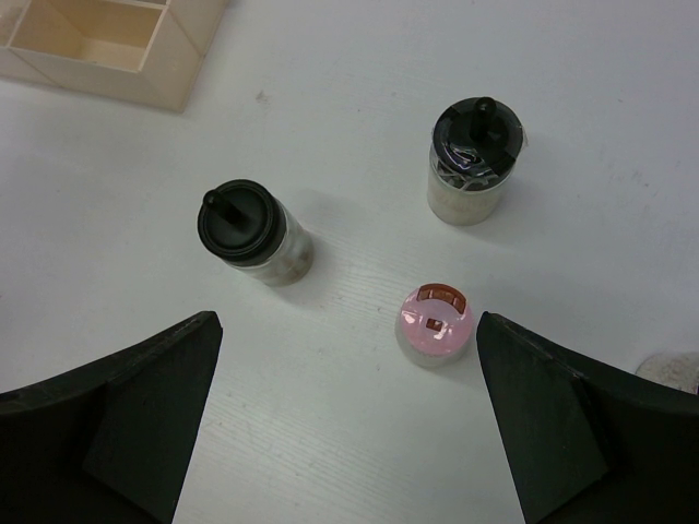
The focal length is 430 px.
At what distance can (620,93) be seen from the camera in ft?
1.294

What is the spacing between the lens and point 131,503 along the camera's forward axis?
0.093 meters

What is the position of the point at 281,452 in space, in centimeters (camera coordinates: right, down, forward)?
(-5.6, 16.7, 37.2)

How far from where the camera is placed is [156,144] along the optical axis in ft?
1.528

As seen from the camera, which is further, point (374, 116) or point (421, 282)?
point (374, 116)

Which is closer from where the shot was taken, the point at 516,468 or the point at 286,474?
the point at 516,468

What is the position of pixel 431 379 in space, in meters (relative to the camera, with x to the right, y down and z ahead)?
(0.073, 0.101, 0.366)

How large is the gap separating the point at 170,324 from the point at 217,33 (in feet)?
1.083

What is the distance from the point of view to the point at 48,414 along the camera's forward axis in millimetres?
68

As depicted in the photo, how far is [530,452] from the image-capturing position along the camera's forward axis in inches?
4.05

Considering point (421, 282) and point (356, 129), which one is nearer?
point (421, 282)

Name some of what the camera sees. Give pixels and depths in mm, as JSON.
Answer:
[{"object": "pink-capped jar", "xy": [435, 324], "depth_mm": 273}]

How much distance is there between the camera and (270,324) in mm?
399

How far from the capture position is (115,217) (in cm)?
45.3

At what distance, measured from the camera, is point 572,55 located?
0.411 meters

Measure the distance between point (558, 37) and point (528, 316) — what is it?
0.276 meters

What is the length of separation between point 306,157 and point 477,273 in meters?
0.201

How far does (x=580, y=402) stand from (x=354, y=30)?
1.533 ft
